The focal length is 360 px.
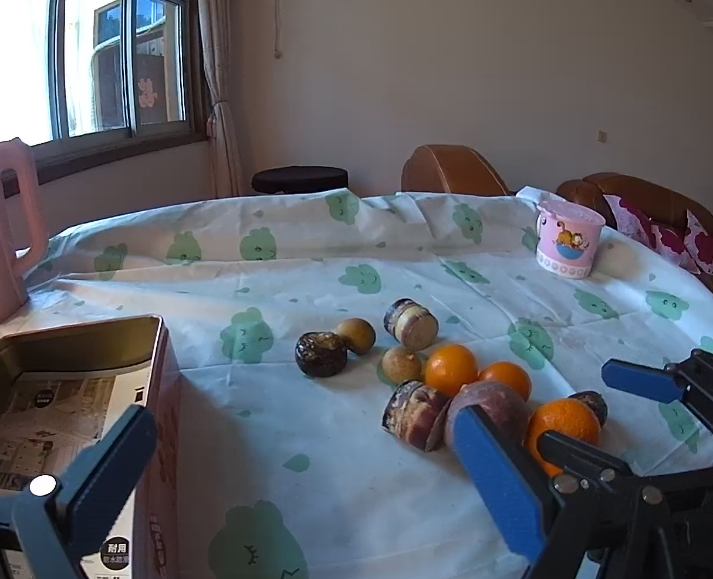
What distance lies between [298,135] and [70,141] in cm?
161.1

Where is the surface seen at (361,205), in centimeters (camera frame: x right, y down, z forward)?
(0.8, -10.9, 46.1)

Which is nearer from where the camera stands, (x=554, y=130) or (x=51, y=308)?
(x=51, y=308)

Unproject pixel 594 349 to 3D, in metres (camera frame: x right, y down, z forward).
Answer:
(0.223, 0.051, 0.276)

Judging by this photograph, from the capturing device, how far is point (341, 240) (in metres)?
0.432

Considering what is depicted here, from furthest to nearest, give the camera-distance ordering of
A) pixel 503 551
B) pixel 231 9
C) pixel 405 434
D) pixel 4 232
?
pixel 231 9
pixel 4 232
pixel 405 434
pixel 503 551

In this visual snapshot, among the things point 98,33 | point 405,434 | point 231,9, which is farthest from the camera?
point 231,9

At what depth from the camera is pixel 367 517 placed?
5.72 inches

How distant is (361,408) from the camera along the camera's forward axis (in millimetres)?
213

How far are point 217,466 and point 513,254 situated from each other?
449 mm

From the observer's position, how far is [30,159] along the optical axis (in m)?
0.256

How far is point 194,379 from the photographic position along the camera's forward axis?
224mm

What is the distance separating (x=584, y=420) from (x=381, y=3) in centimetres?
269.2

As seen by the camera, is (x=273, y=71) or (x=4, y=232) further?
(x=273, y=71)

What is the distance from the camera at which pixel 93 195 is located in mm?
1150

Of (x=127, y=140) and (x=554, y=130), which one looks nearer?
(x=127, y=140)

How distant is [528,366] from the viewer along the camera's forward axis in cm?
25.3

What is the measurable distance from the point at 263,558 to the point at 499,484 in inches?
4.32

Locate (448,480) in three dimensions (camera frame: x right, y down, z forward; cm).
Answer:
(5.1, 9.9, 16.6)

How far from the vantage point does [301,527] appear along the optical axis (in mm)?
137

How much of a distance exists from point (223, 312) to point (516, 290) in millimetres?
306

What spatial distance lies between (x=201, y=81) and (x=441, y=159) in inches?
63.99

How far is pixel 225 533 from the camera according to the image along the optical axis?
0.421 feet
